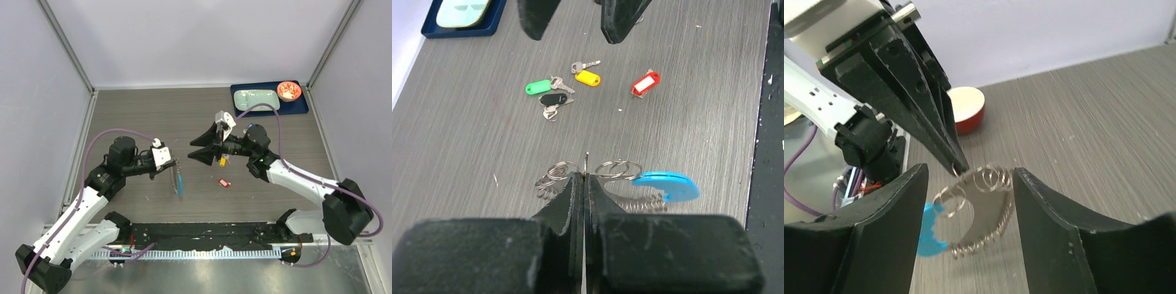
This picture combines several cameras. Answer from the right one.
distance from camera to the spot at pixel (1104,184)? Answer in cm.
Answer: 42.4 cm from the camera.
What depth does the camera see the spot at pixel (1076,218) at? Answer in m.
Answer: The spot at pixel (1076,218) sits about 0.077 m away.
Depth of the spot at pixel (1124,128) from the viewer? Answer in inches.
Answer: That's 19.5 in.
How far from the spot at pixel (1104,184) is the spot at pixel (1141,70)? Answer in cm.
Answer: Looks like 33.8 cm.
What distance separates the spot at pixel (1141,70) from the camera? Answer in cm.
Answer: 60.0 cm.
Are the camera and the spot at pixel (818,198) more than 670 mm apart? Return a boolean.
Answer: False
